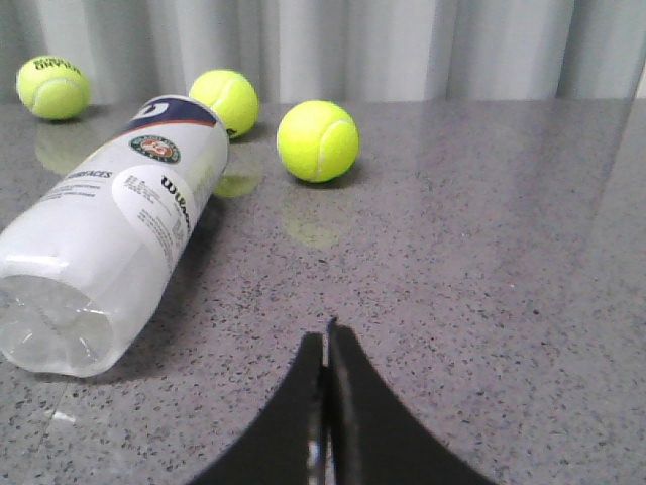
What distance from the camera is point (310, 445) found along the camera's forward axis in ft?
0.232

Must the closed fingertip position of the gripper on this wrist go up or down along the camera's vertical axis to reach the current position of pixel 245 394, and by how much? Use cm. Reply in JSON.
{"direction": "down", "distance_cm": 4.0}

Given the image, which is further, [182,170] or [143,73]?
[143,73]

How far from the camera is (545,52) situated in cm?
62.0

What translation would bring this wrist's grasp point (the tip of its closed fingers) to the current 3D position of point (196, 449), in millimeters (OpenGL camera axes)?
(-52, -54, -81)

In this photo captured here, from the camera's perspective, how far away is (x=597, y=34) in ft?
2.055

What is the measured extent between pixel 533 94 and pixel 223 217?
1.571 feet

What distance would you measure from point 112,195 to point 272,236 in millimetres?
122

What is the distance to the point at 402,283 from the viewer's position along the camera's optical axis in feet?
0.961

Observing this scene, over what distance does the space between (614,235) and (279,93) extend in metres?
0.418

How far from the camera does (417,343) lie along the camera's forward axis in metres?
0.249

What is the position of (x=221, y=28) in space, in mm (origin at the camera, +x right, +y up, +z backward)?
(-114, 234, -581)

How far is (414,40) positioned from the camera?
599mm

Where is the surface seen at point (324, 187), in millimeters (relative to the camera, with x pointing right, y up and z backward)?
(4, 35, -406)

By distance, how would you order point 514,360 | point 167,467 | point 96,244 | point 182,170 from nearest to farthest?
point 167,467, point 96,244, point 514,360, point 182,170

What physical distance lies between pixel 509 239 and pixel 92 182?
0.850 ft

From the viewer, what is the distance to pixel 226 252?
12.58 inches

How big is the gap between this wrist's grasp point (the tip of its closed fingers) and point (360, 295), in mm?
167

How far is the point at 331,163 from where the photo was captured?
0.386 metres

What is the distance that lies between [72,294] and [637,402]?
24.5 cm

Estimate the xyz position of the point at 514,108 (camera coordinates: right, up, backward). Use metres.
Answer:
(0.241, 0.151, -0.621)

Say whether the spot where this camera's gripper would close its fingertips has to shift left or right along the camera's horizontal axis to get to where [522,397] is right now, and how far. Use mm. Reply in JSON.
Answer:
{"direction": "right", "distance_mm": 86}

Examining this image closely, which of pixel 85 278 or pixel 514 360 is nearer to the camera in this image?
pixel 85 278

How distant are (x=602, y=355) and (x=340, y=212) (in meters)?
0.189

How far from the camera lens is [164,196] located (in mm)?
259

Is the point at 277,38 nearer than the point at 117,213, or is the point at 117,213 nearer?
the point at 117,213

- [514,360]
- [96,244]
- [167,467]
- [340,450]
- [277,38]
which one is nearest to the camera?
[340,450]
